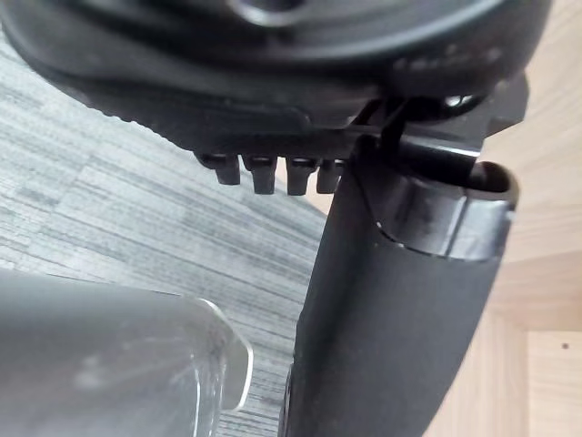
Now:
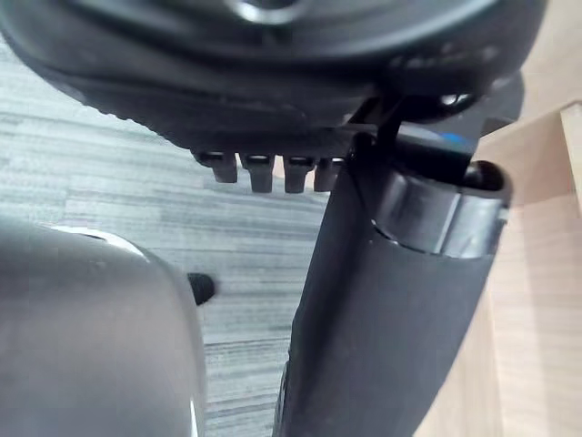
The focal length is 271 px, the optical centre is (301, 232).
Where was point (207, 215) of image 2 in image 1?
[235, 232]
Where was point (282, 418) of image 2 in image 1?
on the gripper
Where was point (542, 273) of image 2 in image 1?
out of view
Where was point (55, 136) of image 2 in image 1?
hidden
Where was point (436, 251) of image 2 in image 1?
moved
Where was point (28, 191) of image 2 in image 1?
[47, 142]
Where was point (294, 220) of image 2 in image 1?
hidden
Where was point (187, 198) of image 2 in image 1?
[220, 208]
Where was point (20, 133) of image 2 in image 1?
hidden
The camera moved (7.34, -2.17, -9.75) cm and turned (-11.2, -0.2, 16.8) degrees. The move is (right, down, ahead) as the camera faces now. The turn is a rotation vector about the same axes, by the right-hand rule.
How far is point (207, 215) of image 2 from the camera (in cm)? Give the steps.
Same point in image 1: (235, 232)
Lens distortion: small
With the camera's turn undone = (235, 232) rotated by (11.2, 0.2, -16.8) degrees = (230, 199)
Parallax in x = 230 - 207 = 23 px
Pixels from centre = 230 - 301 = -71 px
Depth = (focal length * move right - pixels from centre * move ahead) / parallax = (271 * 7.34 - (-71) * (-9.75)) / 23 = (1989.14 - 692.25) / 23 = 1296.89 / 23 = 56.4 cm
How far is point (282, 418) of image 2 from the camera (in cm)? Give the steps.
Same point in image 1: it moves with the camera, so can't triangulate
Depth ~ 6.6 cm
